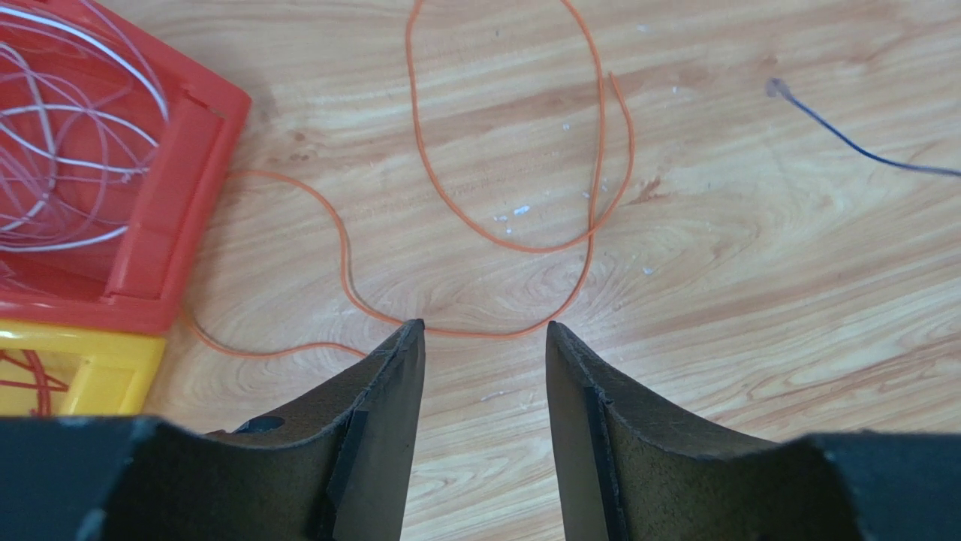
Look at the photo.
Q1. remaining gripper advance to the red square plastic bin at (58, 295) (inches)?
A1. Looks like 1.4 inches.

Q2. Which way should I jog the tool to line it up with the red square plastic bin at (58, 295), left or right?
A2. Left, judging by the image.

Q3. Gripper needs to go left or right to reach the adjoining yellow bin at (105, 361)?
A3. Left, that's it.

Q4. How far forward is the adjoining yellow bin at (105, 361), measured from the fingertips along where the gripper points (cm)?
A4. The adjoining yellow bin at (105, 361) is 2.1 centimeters ahead.

